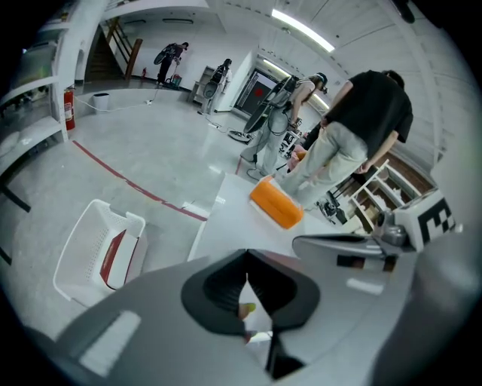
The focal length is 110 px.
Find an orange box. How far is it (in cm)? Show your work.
Pixel: (277, 203)
Endpoints: (257, 184), (297, 222)
Size in the image = √((297 − 257)² + (222 − 184)²) = 55 px
Real size ≈ 15.3 cm
Depth = focal length × real size / size in the image = 110 × 15.3 / 55 = 30.6 cm
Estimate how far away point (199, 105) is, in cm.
298.8
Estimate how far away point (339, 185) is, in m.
3.234
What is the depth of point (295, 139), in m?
2.809
